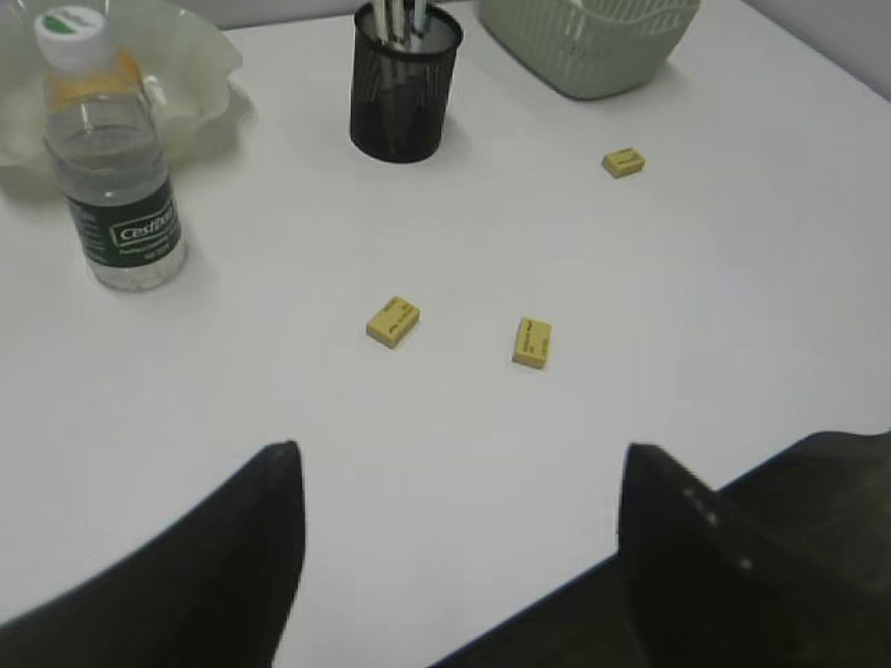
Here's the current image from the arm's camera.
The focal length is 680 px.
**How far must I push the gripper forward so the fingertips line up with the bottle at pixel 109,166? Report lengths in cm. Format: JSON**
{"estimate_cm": 26.6}

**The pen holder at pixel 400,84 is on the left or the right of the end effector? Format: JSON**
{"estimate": "left"}

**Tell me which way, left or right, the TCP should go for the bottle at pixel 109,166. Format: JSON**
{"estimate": "left"}

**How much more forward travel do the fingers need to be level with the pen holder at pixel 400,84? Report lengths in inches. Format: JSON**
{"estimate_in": 17.1}

